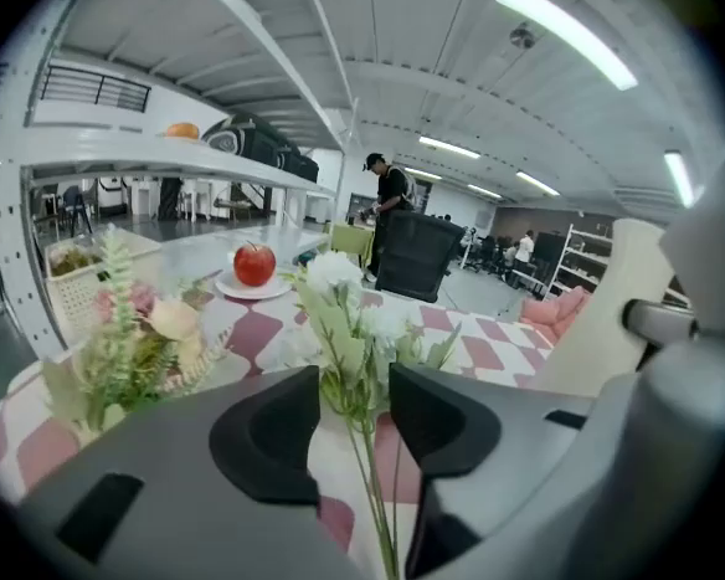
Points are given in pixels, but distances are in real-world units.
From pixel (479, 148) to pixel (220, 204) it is sixteen feet.
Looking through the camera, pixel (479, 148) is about ten feet away.
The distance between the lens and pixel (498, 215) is sixteen feet.
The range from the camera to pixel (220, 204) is five feet.
